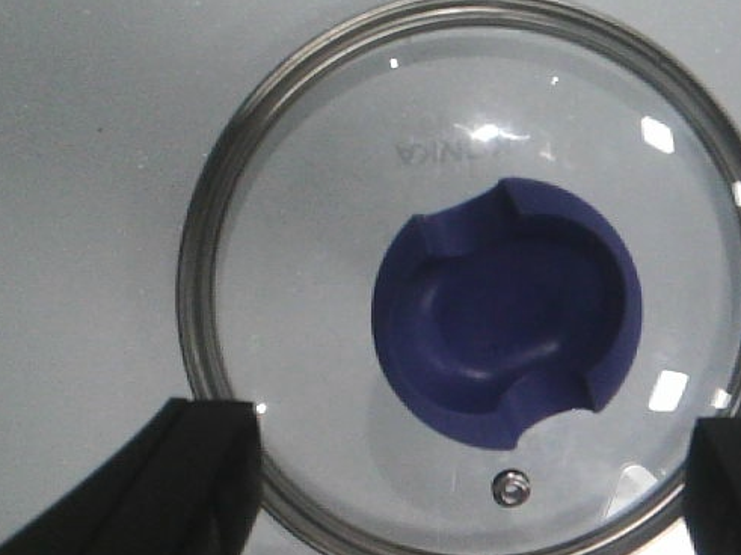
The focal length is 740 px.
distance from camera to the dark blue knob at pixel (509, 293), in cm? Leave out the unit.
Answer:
17.2
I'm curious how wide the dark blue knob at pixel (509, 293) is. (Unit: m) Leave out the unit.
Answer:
0.062
